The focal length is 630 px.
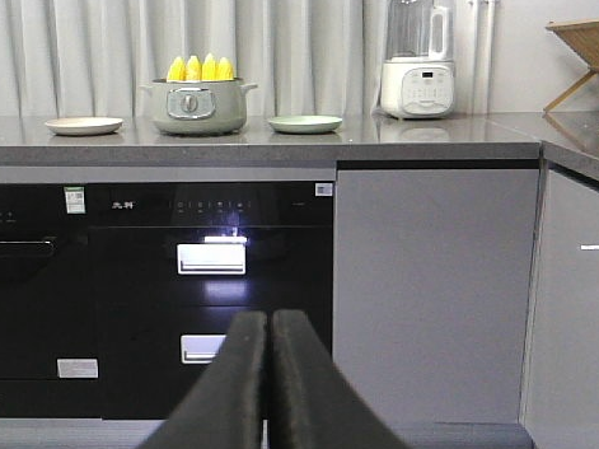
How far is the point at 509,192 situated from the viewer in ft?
4.846

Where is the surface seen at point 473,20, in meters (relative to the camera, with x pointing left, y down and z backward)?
(-0.536, -0.629, -1.966)

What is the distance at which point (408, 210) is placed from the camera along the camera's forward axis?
148.6 centimetres

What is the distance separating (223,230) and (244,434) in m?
1.436

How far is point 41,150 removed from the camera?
56.44 inches

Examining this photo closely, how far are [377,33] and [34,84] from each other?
1109 millimetres

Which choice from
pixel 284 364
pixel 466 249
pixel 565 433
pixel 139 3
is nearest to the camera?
pixel 284 364

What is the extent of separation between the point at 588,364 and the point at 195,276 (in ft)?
2.832

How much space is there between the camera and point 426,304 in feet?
5.114

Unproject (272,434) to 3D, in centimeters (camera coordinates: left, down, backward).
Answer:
(0.4, 3.4, -10.5)

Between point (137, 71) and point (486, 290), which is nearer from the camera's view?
point (486, 290)

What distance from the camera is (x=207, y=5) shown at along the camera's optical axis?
1.959 metres

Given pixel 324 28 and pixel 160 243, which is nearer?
pixel 160 243

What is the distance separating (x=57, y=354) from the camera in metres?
1.585

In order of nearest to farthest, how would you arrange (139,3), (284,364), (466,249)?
(284,364) → (466,249) → (139,3)

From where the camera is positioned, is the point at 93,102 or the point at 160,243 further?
the point at 93,102

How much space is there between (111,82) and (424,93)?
981mm

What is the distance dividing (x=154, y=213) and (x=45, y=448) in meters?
0.713

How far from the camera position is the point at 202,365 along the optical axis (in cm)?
160.5

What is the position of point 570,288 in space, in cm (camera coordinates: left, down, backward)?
(-55.5, 13.0, -134.5)

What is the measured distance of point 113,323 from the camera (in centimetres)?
156.6

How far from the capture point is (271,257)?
1.524 metres

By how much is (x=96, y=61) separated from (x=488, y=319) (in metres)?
1.419
